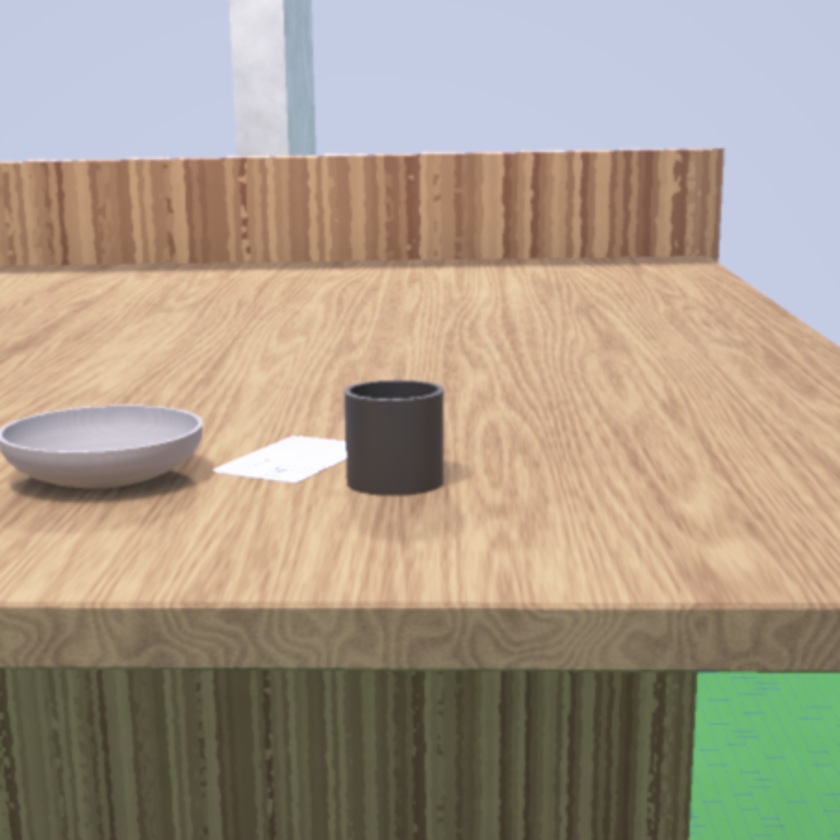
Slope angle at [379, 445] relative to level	90°
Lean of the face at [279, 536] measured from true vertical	90°
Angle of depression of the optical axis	13°
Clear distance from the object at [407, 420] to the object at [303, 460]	22 mm
